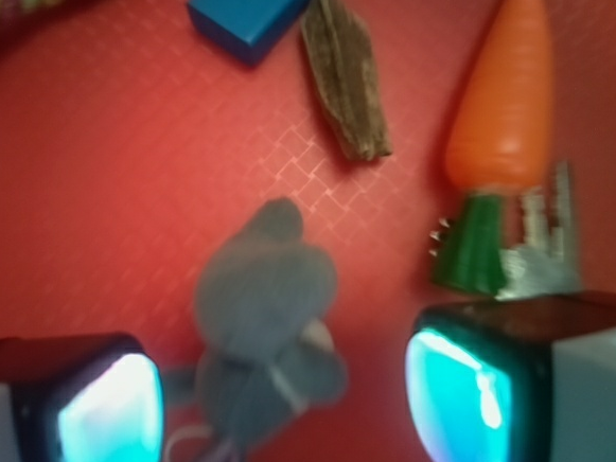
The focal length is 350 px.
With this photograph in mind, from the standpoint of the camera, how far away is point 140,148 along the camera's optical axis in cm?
11.9

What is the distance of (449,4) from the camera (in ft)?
0.43

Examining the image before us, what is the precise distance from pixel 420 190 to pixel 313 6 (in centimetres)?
7.4

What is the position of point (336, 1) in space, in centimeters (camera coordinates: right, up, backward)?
(1.0, 7.9, -11.7)

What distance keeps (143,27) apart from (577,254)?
179 millimetres

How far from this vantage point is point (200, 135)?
121mm

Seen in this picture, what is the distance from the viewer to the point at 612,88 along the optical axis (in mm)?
133

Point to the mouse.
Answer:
[267, 340]

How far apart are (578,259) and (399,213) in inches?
2.68

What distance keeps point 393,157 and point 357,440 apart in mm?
98

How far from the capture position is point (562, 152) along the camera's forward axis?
129 millimetres

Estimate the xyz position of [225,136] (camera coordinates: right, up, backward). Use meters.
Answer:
(-0.029, 0.033, -0.121)

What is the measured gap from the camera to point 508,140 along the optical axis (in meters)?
0.11

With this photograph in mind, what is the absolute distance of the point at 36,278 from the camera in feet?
0.37

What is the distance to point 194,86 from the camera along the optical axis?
0.12 meters
